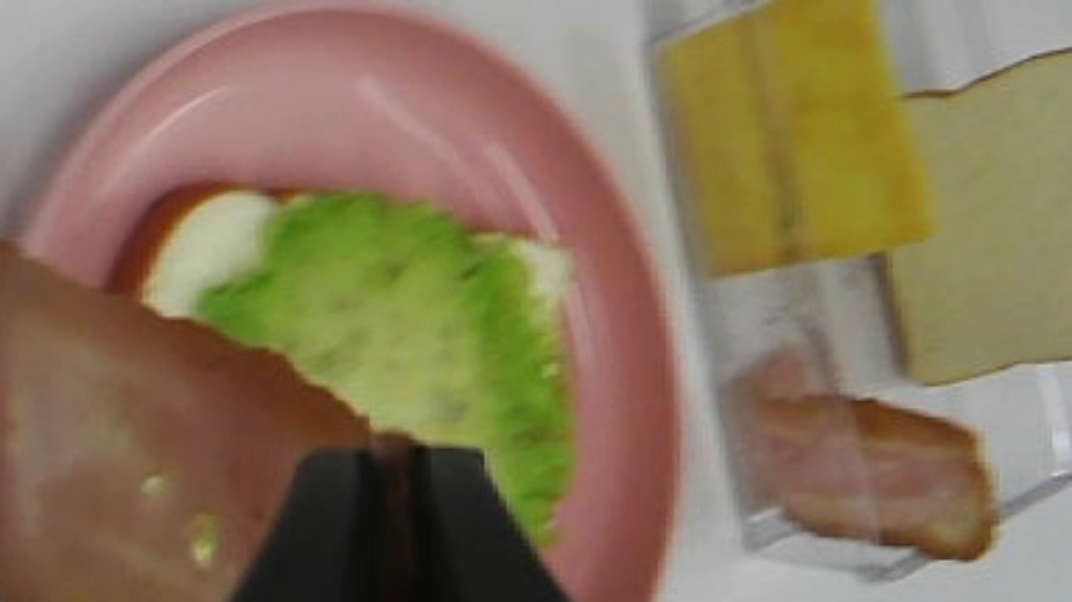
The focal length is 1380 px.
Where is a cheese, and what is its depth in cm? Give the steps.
Pixel: (799, 155)
Endpoints: (760, 7), (826, 256)
Size in the image = sqrt((826 - 760)**2 + (256 - 7)**2) = 258 px
Actual size ~ 7.9 cm
Depth = focal length * actual size / size in the image = 1380 * 7.9 / 258 = 42.3 cm
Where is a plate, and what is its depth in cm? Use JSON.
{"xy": [314, 93], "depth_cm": 37.1}
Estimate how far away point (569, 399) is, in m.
0.405
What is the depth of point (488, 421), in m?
0.362
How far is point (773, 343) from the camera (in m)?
0.439
